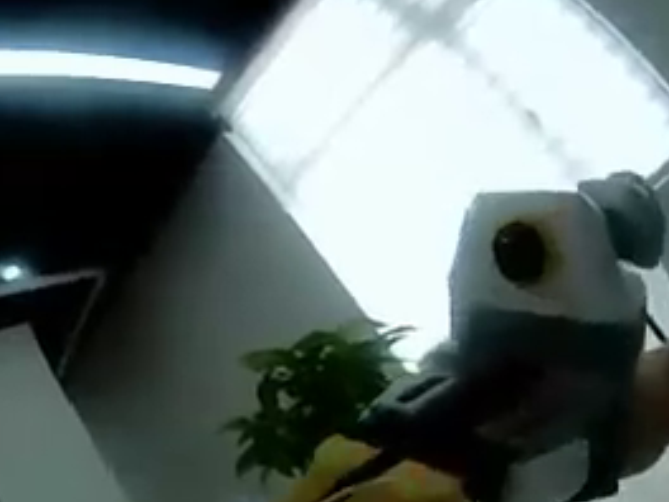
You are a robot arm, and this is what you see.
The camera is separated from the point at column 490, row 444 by 0.14 m.
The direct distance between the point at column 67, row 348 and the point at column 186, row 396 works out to 1.23 m.
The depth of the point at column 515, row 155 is 2.04 m.
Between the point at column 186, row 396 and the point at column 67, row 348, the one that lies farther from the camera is the point at column 67, row 348.
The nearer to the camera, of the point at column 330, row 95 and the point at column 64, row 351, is the point at column 330, row 95.
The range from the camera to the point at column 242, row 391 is 2.88 m.
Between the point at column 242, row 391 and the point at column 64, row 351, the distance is 1.70 m.
